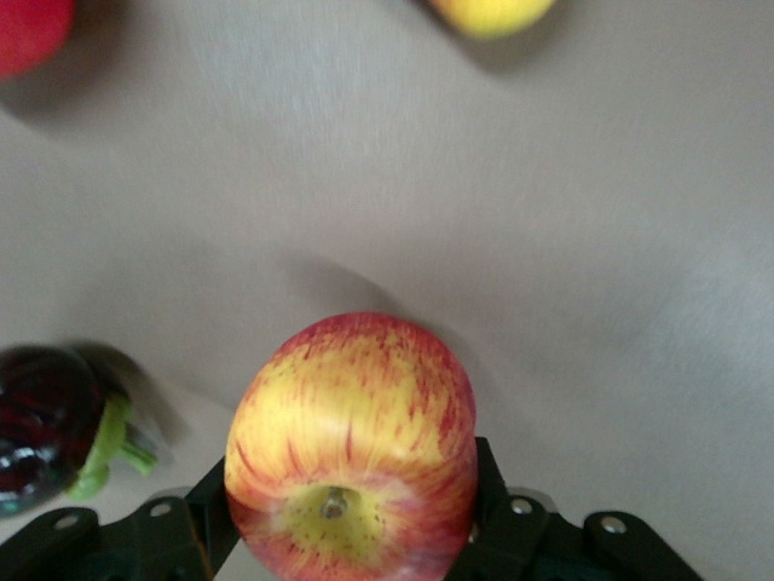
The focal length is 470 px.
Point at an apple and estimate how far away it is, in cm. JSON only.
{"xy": [353, 471], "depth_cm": 10.2}
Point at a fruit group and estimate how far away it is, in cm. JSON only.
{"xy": [481, 18], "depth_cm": 12.7}
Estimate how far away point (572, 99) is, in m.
0.15
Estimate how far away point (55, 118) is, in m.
0.17
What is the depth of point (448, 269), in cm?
17.1
